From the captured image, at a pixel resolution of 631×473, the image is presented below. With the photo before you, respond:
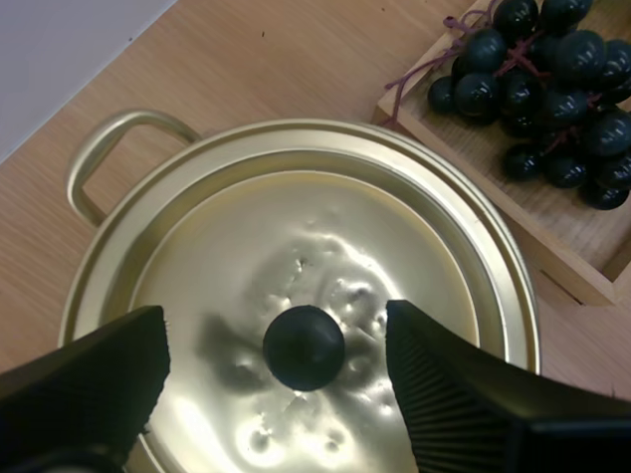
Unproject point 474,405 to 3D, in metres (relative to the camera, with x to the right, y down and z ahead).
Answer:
(0.026, 0.028, 0.064)

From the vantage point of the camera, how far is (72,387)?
76 mm

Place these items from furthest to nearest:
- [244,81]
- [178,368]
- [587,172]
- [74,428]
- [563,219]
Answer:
1. [244,81]
2. [563,219]
3. [587,172]
4. [178,368]
5. [74,428]

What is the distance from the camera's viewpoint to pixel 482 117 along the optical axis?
0.667ft

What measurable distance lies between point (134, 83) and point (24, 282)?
0.132 meters

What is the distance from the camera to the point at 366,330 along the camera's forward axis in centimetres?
13.8

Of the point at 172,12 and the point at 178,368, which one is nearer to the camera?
the point at 178,368

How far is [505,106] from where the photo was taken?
19.3 centimetres

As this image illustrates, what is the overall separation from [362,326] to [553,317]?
138 millimetres

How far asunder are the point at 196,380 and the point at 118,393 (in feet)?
0.148

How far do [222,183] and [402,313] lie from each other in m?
0.083

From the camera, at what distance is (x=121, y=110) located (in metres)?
0.233

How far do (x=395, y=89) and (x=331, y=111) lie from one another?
0.136ft

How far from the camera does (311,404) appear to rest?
0.132m

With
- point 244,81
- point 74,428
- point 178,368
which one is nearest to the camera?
point 74,428

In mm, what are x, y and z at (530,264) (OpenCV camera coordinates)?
(123, 16, 218)

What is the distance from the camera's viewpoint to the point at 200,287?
0.465 ft

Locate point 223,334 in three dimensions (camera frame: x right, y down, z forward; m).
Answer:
(-0.032, 0.034, 0.137)

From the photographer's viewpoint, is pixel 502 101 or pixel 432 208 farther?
pixel 502 101

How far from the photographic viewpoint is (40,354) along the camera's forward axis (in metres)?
0.210

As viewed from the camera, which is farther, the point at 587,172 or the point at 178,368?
the point at 587,172

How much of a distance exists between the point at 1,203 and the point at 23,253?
0.033 metres

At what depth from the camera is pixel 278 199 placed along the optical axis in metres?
0.151
